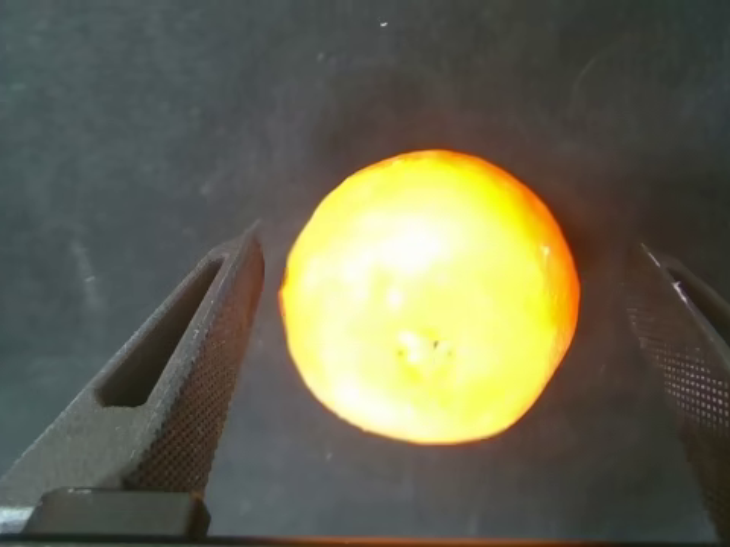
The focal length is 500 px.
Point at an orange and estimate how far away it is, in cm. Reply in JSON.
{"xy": [429, 294], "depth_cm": 10.2}
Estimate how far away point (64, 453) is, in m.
0.071
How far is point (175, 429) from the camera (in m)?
0.081
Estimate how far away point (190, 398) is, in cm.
8.6
